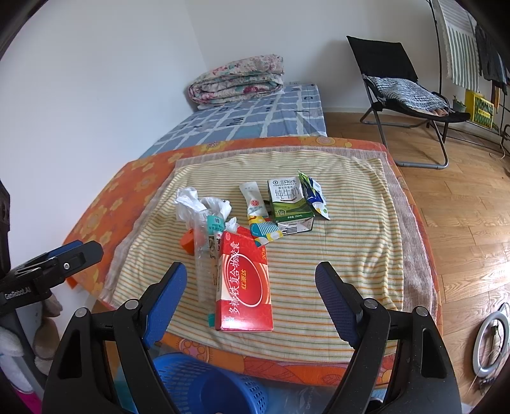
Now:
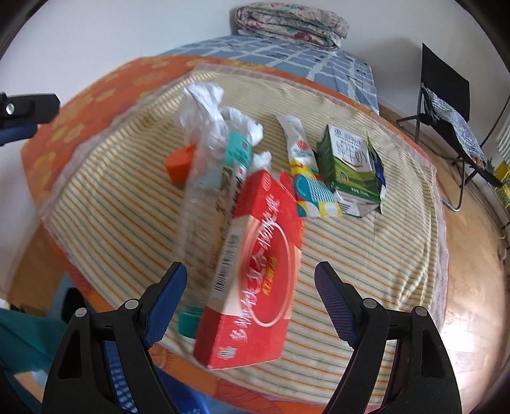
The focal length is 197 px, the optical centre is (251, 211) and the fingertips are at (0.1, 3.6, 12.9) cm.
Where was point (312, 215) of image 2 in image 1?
[264, 243]
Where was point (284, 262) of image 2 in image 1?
[253, 272]
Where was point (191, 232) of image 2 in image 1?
[203, 273]
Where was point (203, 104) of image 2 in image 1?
[188, 205]
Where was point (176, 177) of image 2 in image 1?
[189, 249]
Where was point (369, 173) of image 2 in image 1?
[302, 199]
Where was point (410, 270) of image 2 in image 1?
[367, 247]
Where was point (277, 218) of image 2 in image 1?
[240, 251]
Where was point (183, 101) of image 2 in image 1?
[176, 205]
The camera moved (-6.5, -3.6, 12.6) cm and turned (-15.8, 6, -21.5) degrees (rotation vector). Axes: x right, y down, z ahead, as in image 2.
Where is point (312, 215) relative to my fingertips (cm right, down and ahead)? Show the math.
Match in image 1: (264, 243)
Lens distortion: small
Without the rotation = (264, 243) rotated by (15.8, -6, 21.5) degrees = (241, 188)
Disparity in x = 241 − 312 = -71 px
Pixels from centre = 241 − 251 = -10 px
Depth = (focal length × move right − pixels from centre × move ahead) / disparity = (197 × (-6.5) − (-10) × 12.6) / (-71) = (-1280.5 − (-126)) / (-71) = -1154.5 / (-71) = 16.3 cm
Right of the camera ≈ 5.2 cm
Down from the camera ≈ 0.3 cm
Offset = (right, down, depth) − fingertips = (5.2, 0.3, 16.3) − (0.1, 3.6, 12.9) = (5.1, -3.3, 3.4) cm
Between the fingers? no
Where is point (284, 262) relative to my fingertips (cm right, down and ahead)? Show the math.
Match in image 1: (253, 272)
Lens distortion: small
Without the rotation = (253, 272) rotated by (15.8, -6, 21.5) degrees = (221, 210)
Disparity in x = 221 − 284 = -63 px
Pixels from centre = 221 − 251 = -30 px
Depth = (focal length × move right − pixels from centre × move ahead) / disparity = (197 × (-6.5) − (-30) × 12.6) / (-63) = (-1280.5 − (-378)) / (-63) = -902.5 / (-63) = 14.3 cm
Right of the camera = (x − centre x) × depth / focal length = (284 − 251) × 14.3 / 197 = 2.4 cm
Down from the camera = (y − centre y) × depth / focal length = (262 − 211) × 14.3 / 197 = 3.7 cm
Offset = (right, down, depth) − fingertips = (2.4, 3.7, 14.3) − (0.1, 3.6, 12.9) = (2.3, 0.1, 1.4) cm
Between the fingers? maybe
